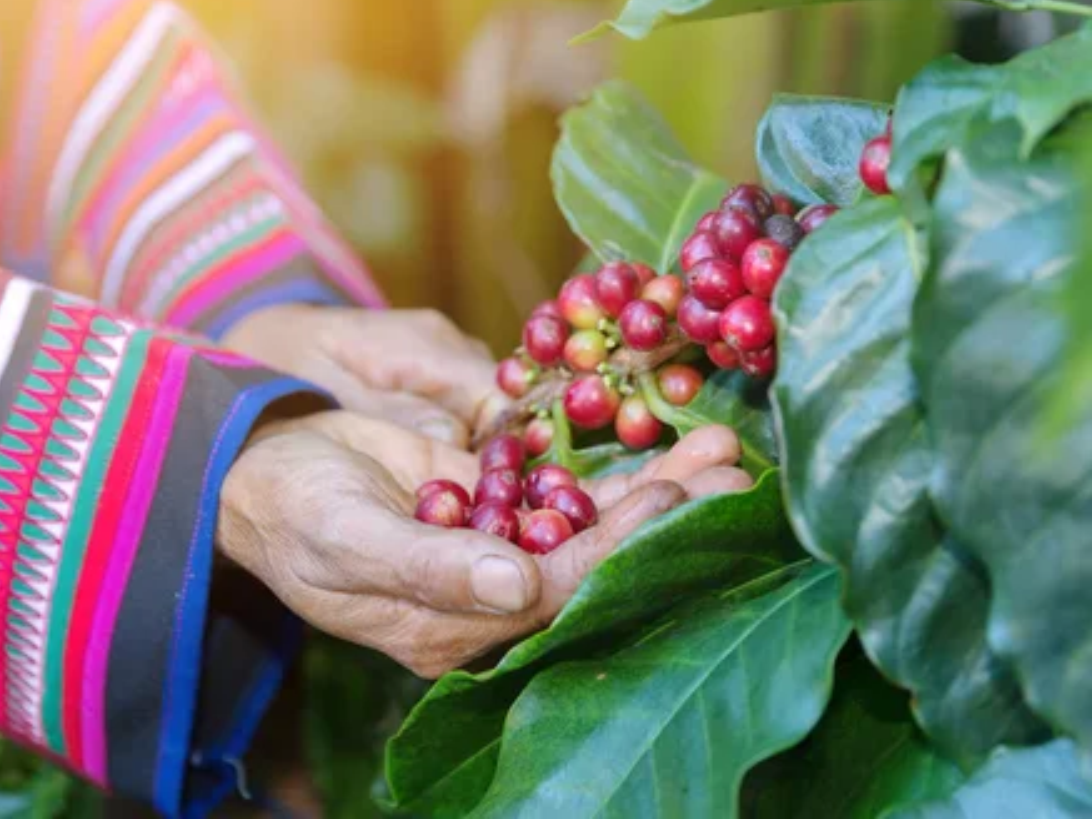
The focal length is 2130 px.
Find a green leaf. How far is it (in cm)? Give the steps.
Location: (883, 478)
Opposite edges: (818, 233), (958, 757)
Size in pixels = sqrt((958 - 818)^2 + (757 - 233)^2) = 542 px
Actual size: about 16.0 cm
Depth = focal length * actual size / size in pixels = 2130 * 16.0 / 542 = 62.9 cm
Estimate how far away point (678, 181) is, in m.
0.850
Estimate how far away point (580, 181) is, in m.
0.837
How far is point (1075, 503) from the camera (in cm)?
58.2
